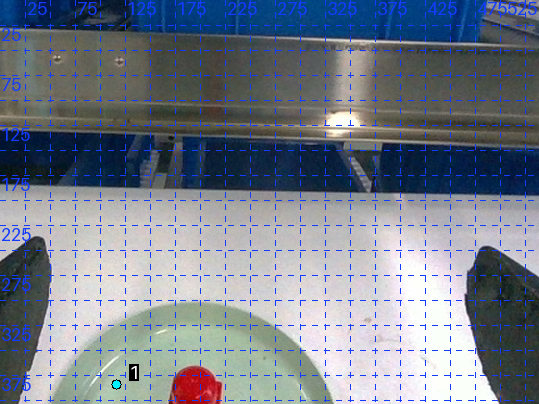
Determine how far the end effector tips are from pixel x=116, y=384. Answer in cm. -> approx 29.5 centimeters
